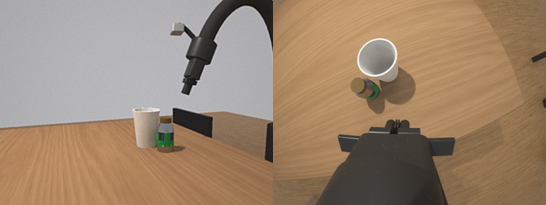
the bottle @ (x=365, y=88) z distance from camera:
0.243m
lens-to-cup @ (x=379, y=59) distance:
0.294m
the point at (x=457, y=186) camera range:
1.100m
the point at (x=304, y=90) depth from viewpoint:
0.335m
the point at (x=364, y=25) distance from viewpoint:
0.335m
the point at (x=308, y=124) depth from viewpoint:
0.328m
